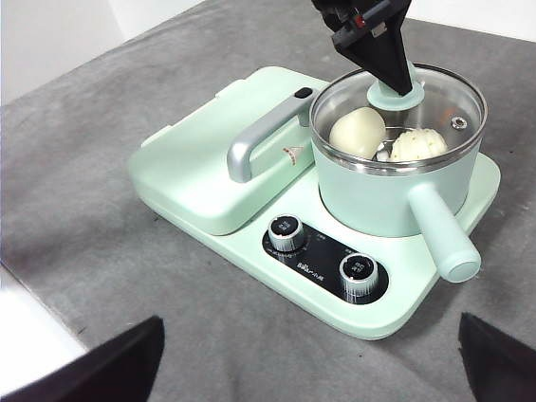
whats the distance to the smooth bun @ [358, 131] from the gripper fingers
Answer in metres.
0.322 metres.
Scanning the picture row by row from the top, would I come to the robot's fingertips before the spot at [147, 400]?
Yes.
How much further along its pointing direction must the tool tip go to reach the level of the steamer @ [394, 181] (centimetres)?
23.8 centimetres.
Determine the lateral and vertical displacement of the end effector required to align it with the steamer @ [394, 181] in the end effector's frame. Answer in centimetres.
6.8 centimetres right, then 2.1 centimetres down.
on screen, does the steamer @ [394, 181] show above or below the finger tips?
Above.
